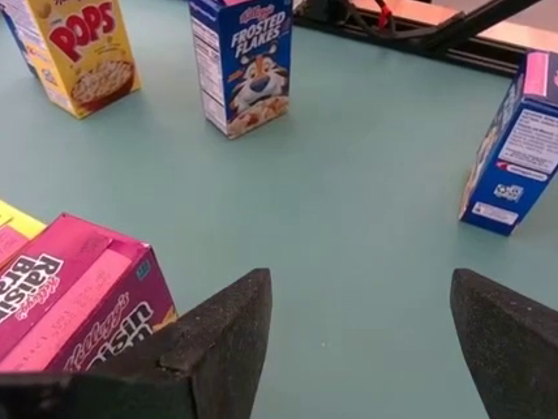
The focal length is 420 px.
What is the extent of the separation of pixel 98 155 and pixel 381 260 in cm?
25.5

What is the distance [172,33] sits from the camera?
20.29 inches

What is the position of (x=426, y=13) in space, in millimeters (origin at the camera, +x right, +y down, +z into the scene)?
(199, -263, 550)

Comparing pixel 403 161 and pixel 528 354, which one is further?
pixel 403 161

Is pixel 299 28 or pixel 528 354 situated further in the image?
pixel 299 28

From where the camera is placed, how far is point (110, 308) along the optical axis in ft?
0.531

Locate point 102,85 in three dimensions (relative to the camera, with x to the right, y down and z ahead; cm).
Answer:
(-16.2, -11.5, 41.0)

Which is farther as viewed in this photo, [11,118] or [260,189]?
[11,118]

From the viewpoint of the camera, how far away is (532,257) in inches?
12.29

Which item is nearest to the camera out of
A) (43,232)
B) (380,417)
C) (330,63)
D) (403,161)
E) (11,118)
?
(43,232)

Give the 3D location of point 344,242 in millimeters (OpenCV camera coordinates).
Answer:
(51, 25, 321)

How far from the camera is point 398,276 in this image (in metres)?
0.302

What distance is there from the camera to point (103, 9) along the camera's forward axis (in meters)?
0.373

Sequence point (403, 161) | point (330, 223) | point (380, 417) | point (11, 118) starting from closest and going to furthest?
point (380, 417) < point (330, 223) < point (403, 161) < point (11, 118)

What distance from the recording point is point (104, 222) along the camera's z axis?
0.333 meters

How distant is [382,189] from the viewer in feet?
1.172

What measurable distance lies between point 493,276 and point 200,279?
215mm

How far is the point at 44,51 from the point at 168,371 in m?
0.380

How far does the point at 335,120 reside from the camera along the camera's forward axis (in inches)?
16.36

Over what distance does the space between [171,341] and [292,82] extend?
417mm

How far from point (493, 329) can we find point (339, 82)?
411 mm

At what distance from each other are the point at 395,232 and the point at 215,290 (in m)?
0.143

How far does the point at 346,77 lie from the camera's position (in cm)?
46.5
